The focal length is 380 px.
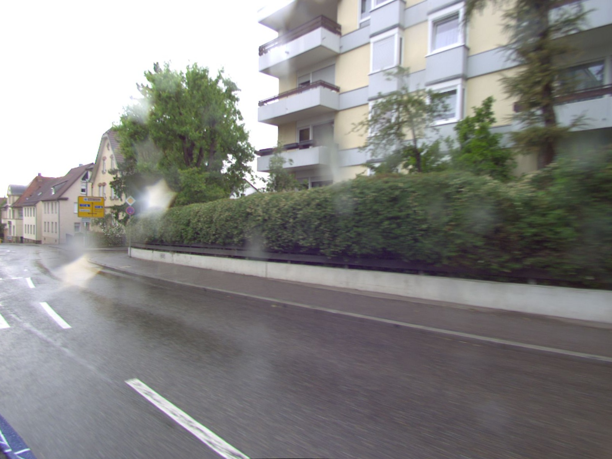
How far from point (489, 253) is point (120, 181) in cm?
3508

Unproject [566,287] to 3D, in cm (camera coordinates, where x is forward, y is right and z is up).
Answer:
(653, 435, -94)

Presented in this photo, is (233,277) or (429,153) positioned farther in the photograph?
(233,277)

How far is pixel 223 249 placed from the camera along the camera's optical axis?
1303cm

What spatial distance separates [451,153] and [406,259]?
769cm

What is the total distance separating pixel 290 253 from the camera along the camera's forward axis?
34.4 feet

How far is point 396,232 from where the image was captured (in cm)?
780

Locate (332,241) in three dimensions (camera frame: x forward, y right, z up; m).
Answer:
(9.05, 0.62, -0.29)

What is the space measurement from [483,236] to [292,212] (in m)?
4.82

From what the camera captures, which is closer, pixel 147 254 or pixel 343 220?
pixel 343 220

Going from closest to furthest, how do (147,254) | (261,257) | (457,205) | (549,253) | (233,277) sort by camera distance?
(549,253) < (457,205) < (261,257) < (233,277) < (147,254)

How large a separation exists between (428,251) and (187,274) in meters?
9.38

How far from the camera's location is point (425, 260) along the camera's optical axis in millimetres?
7553

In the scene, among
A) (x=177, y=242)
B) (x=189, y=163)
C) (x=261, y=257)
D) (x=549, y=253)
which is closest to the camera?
(x=549, y=253)

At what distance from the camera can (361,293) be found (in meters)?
8.82

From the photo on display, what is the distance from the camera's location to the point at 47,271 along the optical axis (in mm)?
16821

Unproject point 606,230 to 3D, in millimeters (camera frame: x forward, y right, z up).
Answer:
(5514, 4227, -6)

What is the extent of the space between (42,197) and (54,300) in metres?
73.3

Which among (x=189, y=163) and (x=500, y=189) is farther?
(x=189, y=163)

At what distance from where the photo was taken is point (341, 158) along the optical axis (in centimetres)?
1886

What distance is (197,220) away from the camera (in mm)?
14151

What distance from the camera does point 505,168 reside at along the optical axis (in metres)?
12.9

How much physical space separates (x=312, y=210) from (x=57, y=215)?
60.2 meters
